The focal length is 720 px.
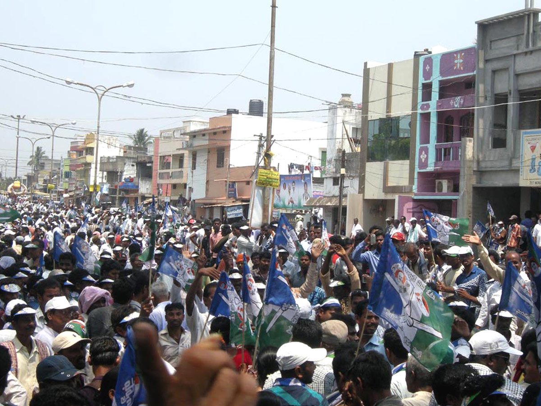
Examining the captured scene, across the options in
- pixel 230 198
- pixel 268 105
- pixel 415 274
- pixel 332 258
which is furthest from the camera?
pixel 230 198

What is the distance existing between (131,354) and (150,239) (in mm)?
5206

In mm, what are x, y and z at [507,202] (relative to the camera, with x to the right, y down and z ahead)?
(8987, -34, 27234)

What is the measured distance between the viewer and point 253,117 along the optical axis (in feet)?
175

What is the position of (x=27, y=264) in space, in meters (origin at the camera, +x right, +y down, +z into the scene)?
(-3.71, 0.94, 11.00)

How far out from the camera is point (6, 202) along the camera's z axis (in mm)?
48594

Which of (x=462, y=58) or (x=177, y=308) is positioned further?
(x=462, y=58)

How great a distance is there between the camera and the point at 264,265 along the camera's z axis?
9.87 metres

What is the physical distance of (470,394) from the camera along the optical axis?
3.84m

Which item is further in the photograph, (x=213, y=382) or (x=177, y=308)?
(x=177, y=308)

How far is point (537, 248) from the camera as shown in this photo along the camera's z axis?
562cm

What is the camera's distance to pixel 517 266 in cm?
773

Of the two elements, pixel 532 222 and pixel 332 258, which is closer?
pixel 332 258

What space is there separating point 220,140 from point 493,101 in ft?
97.9

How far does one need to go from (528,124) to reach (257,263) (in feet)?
54.3

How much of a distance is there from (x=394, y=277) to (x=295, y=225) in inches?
1196

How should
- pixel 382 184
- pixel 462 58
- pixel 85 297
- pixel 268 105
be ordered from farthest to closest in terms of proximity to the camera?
pixel 382 184
pixel 462 58
pixel 268 105
pixel 85 297

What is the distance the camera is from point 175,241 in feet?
43.9

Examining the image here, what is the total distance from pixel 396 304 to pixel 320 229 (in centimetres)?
822

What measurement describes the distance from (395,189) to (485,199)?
6.28 metres

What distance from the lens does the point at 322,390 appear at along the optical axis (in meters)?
4.83

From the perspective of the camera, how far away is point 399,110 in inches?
1280

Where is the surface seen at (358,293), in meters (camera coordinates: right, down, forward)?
(0.88, 0.90, 7.12)
